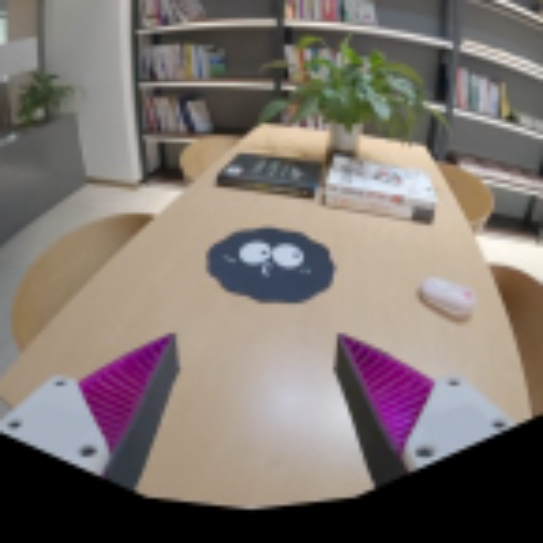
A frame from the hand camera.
Seen from the camera, the potted plant at column 353, row 84 lies further off than the round dark mat at column 271, row 264 by about 17.2 cm.
The range from the camera to the table at column 264, row 357 is 41.0 cm.
In the comparison between the point at column 391, row 260 and the point at column 35, row 28, the closer to the camera is the point at column 391, row 260.
The camera is separated from the point at column 155, row 174 by 261.9 cm.
As the crow flies, the table at column 264, row 357 to the round dark mat at column 271, row 264 is 18.9 cm.
Of the point at column 507, row 372 and the point at column 387, row 417, the more remote from the camera is the point at column 507, row 372.
Of the point at column 125, row 189 and the point at column 264, row 189, the one sitting further away is the point at column 125, row 189.
